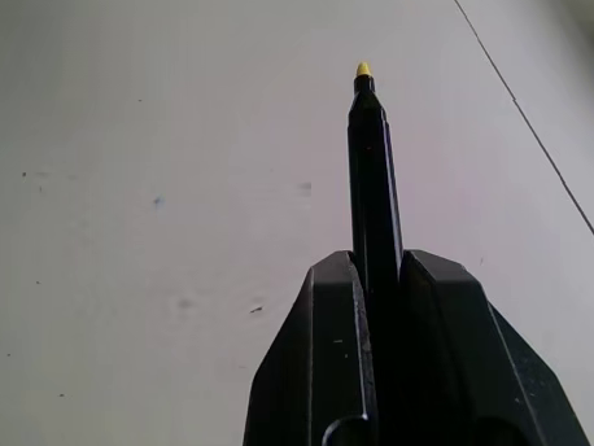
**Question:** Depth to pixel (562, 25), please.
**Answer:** 13.7 inches

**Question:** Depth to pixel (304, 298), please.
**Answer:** 3.0 inches

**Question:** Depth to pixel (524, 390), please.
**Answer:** 2.3 inches

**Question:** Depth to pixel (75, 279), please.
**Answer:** 8.0 inches

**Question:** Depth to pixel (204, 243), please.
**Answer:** 8.7 inches

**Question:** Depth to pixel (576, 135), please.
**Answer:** 11.7 inches

